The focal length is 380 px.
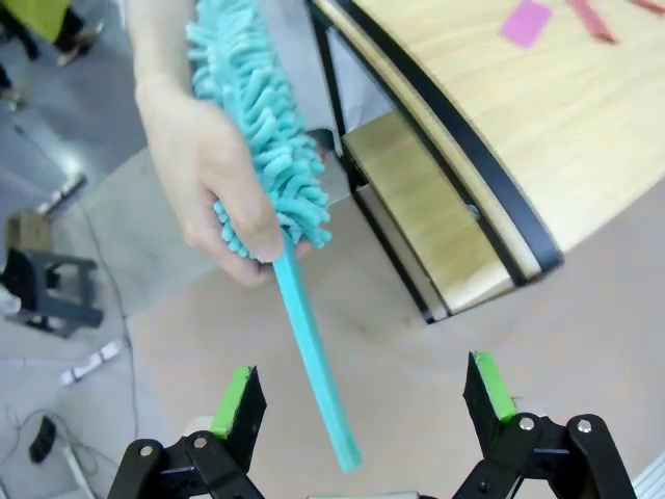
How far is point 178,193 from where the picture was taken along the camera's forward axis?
183 millimetres

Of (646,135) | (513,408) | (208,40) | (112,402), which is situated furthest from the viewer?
(112,402)

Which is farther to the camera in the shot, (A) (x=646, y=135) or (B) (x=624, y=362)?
(B) (x=624, y=362)

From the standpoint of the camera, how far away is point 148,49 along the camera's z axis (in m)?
0.191

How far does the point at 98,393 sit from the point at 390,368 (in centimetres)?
155.3

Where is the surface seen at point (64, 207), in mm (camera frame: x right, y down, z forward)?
(-1501, -271, 1691)

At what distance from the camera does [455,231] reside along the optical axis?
12.87 inches

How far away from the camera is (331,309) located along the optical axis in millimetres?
486

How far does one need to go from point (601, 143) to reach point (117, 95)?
2336 mm

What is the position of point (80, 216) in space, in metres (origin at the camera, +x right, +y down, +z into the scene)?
(-1.351, -0.209, 1.662)

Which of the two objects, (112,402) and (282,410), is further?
(112,402)

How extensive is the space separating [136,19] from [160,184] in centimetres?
160.0

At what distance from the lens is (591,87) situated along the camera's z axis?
0.508ft

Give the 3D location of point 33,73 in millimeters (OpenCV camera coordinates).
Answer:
(-2354, -1422, 1976)

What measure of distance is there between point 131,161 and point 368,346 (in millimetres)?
1749

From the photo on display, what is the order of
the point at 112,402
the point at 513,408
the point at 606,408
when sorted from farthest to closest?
the point at 112,402 → the point at 606,408 → the point at 513,408

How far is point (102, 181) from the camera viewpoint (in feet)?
5.556

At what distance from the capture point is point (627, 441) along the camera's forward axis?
0.383 metres

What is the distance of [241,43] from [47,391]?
80.25 inches

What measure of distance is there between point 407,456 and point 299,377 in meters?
0.175

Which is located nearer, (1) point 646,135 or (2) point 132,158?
(1) point 646,135

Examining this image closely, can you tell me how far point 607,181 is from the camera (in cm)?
14.3

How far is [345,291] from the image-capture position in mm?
490
